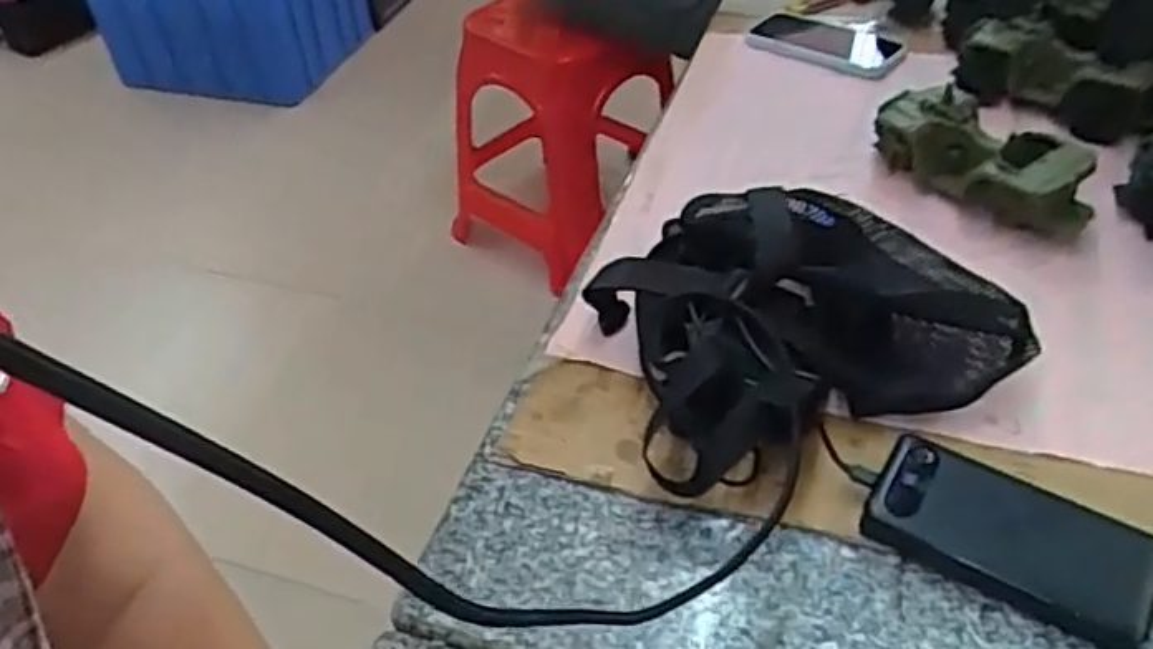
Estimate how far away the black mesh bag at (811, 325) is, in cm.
64.7
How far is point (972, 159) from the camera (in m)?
0.76
